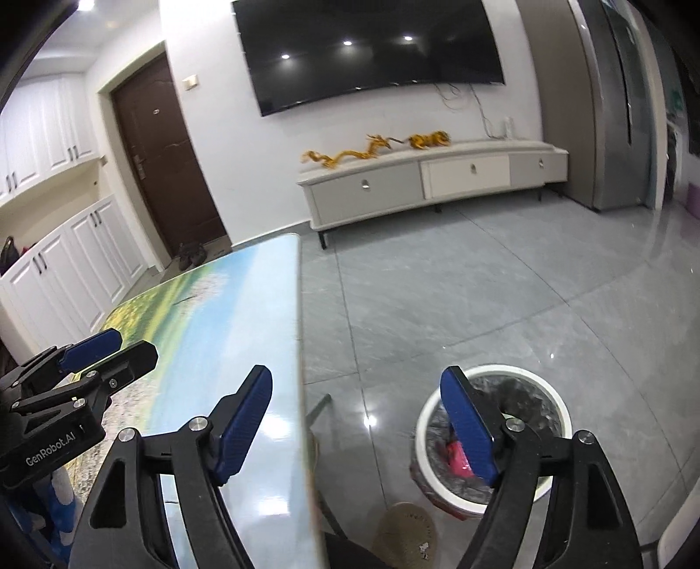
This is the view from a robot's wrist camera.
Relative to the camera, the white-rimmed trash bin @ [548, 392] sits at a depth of 33cm.
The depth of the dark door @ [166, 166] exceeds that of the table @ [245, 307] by 141cm.
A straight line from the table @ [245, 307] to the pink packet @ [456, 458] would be 40cm long.
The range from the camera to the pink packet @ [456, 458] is 36cm.
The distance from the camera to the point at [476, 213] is 148cm.
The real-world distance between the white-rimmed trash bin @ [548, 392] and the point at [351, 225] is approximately 151cm.
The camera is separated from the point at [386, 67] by 110cm.
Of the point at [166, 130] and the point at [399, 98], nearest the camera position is the point at [399, 98].
